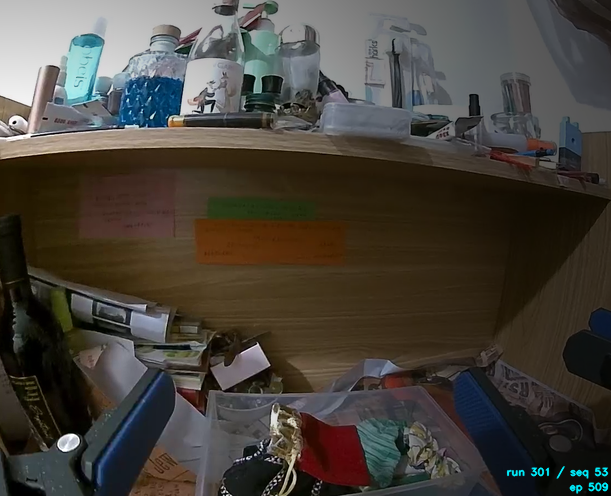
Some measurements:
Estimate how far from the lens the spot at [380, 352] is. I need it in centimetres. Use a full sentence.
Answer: The depth of the spot at [380, 352] is 52.2 centimeters.
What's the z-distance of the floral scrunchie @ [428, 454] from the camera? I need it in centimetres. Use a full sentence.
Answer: The estimated depth of the floral scrunchie @ [428, 454] from the camera is 25.9 centimeters.
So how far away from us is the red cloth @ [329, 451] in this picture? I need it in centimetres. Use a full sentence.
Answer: From the lens, the red cloth @ [329, 451] is about 25.9 centimeters away.
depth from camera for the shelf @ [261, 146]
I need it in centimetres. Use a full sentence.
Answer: The estimated depth of the shelf @ [261, 146] from the camera is 23.1 centimeters.
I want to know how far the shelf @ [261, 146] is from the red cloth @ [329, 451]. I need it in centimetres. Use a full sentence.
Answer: The estimated distance from the red cloth @ [329, 451] to the shelf @ [261, 146] is 25.8 centimeters.
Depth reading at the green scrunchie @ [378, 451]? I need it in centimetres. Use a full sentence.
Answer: The camera is separated from the green scrunchie @ [378, 451] by 25.7 centimeters.
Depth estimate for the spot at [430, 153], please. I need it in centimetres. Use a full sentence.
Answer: Relative to the camera, the spot at [430, 153] sits at a depth of 25.4 centimeters.
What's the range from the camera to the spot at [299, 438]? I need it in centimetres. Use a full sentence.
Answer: The depth of the spot at [299, 438] is 24.4 centimeters.
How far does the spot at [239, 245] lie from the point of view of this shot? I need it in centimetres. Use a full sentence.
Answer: The spot at [239, 245] appears at a camera distance of 45.3 centimeters.
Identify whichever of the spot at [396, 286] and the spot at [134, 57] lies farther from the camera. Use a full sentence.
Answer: Between the spot at [396, 286] and the spot at [134, 57], the greater distance from the camera belongs to the spot at [396, 286].
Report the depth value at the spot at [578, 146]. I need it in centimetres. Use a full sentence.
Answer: From the viewpoint of this photo, the spot at [578, 146] is 35.4 centimeters away.
